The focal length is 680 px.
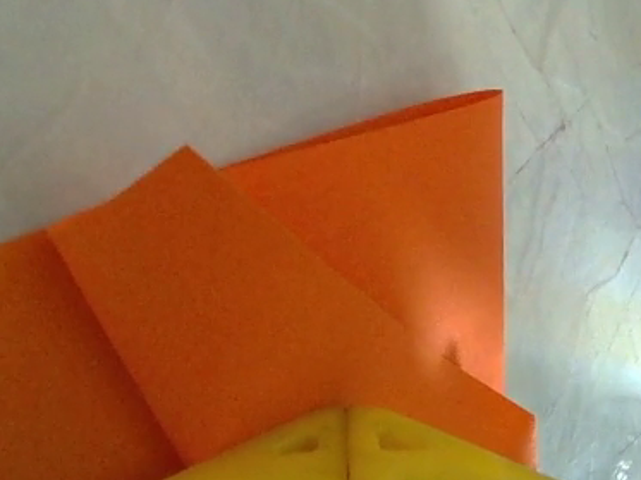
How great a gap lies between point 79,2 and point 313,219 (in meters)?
0.04

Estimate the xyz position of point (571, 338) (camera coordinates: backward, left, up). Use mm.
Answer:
(-156, -58, -23)

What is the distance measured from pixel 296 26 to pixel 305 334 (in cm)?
3.8

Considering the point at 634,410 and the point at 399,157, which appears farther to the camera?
the point at 634,410

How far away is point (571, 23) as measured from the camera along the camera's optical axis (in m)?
0.13

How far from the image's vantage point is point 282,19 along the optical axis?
0.264 feet

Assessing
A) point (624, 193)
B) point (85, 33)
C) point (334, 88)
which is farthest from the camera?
point (624, 193)

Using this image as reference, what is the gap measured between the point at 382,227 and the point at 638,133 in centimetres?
10.8

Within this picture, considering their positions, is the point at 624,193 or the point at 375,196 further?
the point at 624,193

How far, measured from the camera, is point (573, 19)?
5.29 inches

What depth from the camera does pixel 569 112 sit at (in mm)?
139

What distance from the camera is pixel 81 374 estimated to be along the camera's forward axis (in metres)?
0.07

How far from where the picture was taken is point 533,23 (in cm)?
12.3

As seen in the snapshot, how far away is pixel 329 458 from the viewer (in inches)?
3.03

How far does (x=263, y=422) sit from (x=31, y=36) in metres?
0.05

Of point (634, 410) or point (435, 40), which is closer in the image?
point (435, 40)

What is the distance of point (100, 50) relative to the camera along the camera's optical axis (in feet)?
0.21

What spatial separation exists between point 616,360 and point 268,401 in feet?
0.43

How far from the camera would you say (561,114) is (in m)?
0.14

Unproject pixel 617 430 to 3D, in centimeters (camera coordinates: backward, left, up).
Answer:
(-18.9, -8.3, -5.3)

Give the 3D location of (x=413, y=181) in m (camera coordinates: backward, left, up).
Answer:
(-0.094, -0.013, 0.008)

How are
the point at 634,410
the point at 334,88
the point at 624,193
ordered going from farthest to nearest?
the point at 634,410, the point at 624,193, the point at 334,88

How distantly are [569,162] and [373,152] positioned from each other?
71 mm
